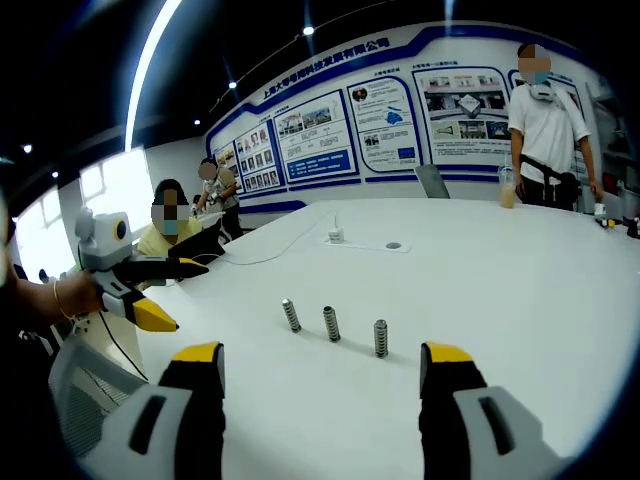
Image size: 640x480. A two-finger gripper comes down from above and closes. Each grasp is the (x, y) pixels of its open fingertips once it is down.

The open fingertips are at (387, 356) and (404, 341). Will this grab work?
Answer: No

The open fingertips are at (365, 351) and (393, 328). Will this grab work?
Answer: Yes

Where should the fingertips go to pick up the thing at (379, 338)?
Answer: [[366, 341], [396, 339]]

